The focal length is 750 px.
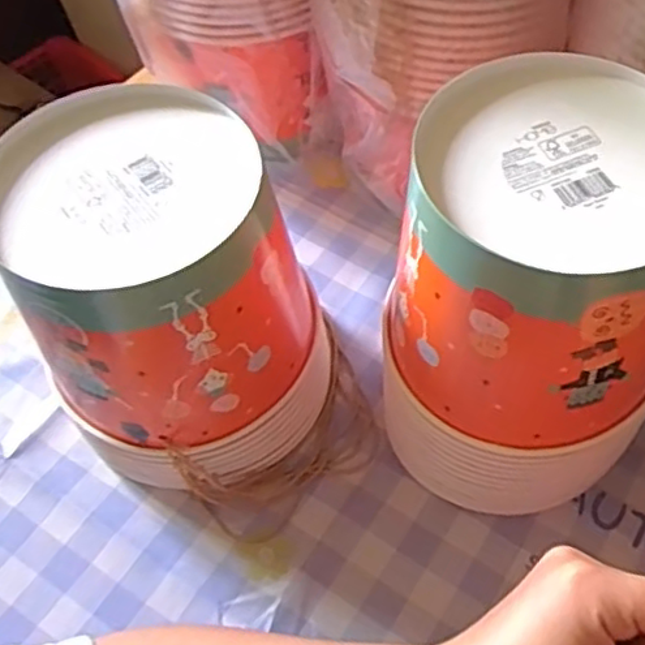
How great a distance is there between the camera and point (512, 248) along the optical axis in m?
0.294

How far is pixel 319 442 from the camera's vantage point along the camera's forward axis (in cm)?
49.6

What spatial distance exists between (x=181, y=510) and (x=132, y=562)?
1.55 inches

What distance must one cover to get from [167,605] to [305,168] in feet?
1.117

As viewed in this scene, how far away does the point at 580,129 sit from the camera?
1.072 ft

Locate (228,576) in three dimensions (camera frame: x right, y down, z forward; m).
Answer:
(-0.053, 0.150, 0.455)

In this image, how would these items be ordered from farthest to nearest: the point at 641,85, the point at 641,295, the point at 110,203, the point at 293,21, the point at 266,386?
the point at 293,21 → the point at 266,386 → the point at 110,203 → the point at 641,85 → the point at 641,295

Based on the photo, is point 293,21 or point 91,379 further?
point 293,21

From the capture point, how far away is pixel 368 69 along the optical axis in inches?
17.53

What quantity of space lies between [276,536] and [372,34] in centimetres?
30.2

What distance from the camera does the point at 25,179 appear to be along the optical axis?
1.260ft

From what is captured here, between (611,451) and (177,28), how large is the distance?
1.296 feet

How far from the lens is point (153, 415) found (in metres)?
0.408

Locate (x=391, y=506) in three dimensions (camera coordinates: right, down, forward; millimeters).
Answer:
(44, 115, 467)

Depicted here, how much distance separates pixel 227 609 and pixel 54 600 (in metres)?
0.101

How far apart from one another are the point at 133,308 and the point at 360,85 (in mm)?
216

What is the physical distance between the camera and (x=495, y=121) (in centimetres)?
33.2

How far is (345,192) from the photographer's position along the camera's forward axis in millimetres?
615

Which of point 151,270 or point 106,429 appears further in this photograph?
point 106,429

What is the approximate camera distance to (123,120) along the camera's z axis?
40.1cm

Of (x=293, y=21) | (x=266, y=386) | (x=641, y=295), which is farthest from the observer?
(x=293, y=21)

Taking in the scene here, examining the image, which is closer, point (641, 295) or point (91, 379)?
point (641, 295)

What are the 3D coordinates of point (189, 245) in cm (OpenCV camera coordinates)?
(-5.8, -3.5, 34.6)
